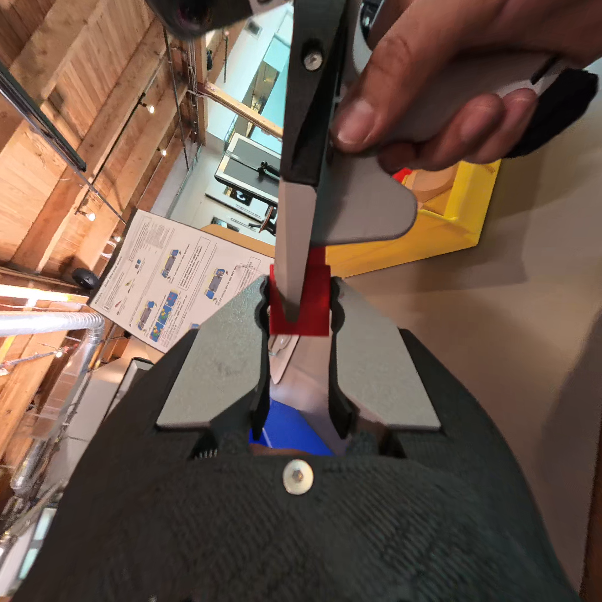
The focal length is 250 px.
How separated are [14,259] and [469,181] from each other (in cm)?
485.4

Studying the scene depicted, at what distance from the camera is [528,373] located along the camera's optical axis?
16.4 centimetres

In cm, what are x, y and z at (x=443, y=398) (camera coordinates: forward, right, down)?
(6.9, 3.9, 2.7)

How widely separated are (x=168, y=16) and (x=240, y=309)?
0.479 feet

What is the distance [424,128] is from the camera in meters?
0.116

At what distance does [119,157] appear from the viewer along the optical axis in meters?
4.528

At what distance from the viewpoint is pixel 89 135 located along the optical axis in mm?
3566

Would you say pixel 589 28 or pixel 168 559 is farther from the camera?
pixel 589 28

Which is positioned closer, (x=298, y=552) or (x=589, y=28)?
(x=298, y=552)

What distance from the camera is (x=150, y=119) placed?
4895 millimetres

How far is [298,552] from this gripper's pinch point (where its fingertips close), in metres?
0.125

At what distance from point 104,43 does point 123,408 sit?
5.204 m

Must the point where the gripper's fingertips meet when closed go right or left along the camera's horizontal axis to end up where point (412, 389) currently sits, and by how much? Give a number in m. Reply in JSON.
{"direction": "right", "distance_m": 0.032}

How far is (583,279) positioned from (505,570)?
194 mm

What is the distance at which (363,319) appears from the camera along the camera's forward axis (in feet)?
0.323

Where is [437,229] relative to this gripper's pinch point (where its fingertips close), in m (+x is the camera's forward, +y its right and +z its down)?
(0.070, 0.121, -0.049)

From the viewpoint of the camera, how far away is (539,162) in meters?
0.214

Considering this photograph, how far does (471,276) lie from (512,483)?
0.720 ft

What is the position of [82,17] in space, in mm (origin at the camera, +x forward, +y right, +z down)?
(2560, -2217, -2878)

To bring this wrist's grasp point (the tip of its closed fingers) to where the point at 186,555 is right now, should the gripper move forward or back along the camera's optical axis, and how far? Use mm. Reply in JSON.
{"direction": "back", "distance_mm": 112}

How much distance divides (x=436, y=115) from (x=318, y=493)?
147 mm

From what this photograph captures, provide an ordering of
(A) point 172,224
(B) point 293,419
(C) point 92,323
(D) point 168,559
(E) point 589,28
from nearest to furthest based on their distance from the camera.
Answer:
(D) point 168,559 < (E) point 589,28 < (B) point 293,419 < (A) point 172,224 < (C) point 92,323

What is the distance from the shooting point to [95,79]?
3320 millimetres

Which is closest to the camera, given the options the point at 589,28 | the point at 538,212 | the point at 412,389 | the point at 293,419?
the point at 412,389

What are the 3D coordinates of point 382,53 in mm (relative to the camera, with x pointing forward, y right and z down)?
(89, 29, -87)

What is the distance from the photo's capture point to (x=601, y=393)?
13.2 centimetres
